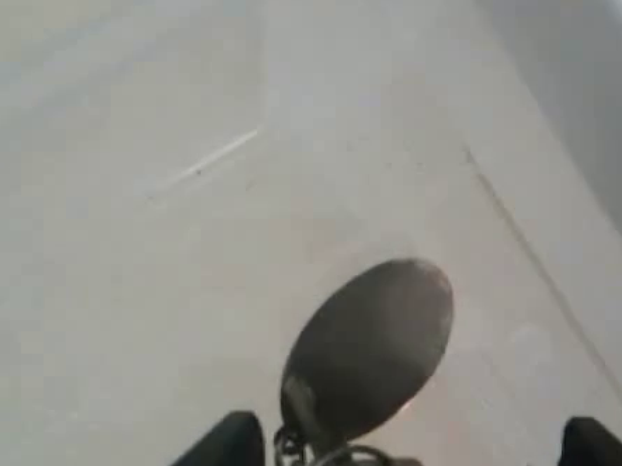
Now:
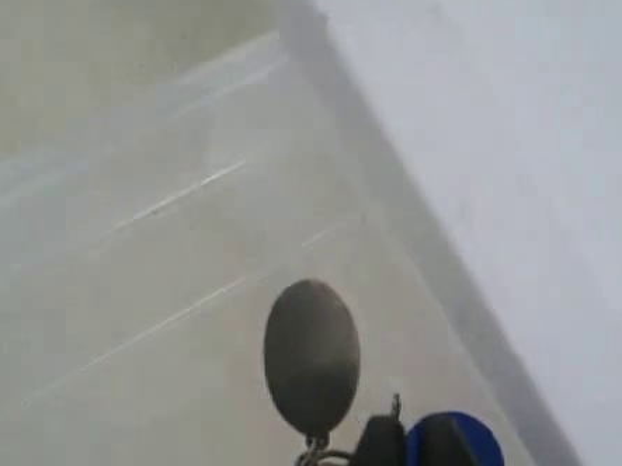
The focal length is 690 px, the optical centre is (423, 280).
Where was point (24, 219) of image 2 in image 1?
[51, 188]
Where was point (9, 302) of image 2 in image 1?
[43, 285]
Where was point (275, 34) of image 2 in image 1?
out of view
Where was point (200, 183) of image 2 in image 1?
[245, 134]
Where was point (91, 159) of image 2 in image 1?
[121, 113]
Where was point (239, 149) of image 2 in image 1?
[287, 91]
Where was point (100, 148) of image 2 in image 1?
[129, 99]
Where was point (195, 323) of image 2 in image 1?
[252, 297]
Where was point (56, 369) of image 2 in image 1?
[102, 358]
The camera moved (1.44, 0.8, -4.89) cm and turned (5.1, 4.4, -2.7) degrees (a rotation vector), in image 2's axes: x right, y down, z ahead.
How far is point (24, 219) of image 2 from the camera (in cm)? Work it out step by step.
In image 1: (51, 188)
Lens distortion: small
Without the rotation = (51, 188) rotated by (-5.1, -4.4, 2.7) degrees = (-13, 228)
Parallax in x = -13 − 24 = -37 px
Pixels from centre = -13 − 423 = -436 px
Depth = (focal length × move right − pixels from centre × move ahead) / parallax = (690 × 1.44 − (-436) × (-4.89)) / (-37) = (993.6 − 2132.04) / (-37) = -1138.44 / (-37) = 30.8 cm
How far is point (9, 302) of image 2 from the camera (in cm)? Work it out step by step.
In image 1: (43, 285)
Lens distortion: small
Without the rotation = (43, 285) rotated by (-5.1, -4.4, 2.7) degrees = (-32, 328)
Parallax in x = -32 − 9 = -41 px
Pixels from centre = -32 − 423 = -455 px
Depth = (focal length × move right − pixels from centre × move ahead) / parallax = (690 × 1.44 − (-455) × (-4.89)) / (-41) = (993.6 − 2224.95) / (-41) = -1231.35 / (-41) = 30.0 cm
